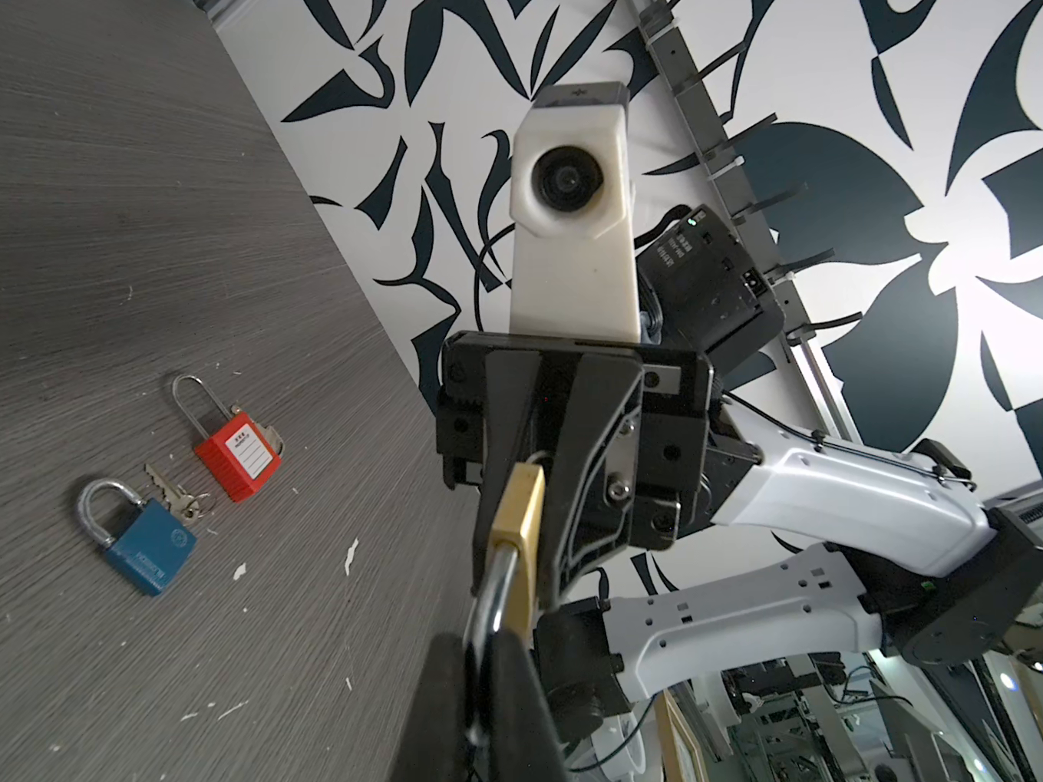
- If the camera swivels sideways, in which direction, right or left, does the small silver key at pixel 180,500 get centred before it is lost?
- Left
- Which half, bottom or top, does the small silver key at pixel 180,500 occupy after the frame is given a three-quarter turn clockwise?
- Bottom
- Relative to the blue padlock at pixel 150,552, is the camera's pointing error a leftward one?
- No
